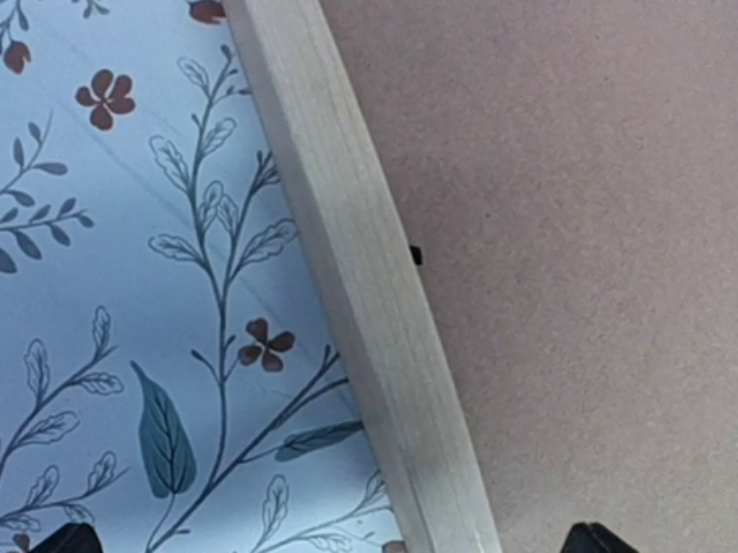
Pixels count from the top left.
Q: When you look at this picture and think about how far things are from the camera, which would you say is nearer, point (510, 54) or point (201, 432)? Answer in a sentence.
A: The nearer to the camera, of point (510, 54) and point (201, 432), is point (201, 432).
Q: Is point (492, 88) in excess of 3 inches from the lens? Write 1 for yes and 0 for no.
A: 1
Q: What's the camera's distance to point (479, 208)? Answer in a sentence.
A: The distance from the camera to point (479, 208) is 6.2 inches.
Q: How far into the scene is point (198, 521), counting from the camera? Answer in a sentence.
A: Point (198, 521) appears at a camera distance of 5.1 inches.
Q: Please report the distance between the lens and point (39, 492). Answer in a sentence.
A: By my estimate, point (39, 492) is 4.6 inches from the camera.
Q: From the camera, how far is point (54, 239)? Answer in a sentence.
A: From the viewpoint of this photo, point (54, 239) is 4.9 inches away.
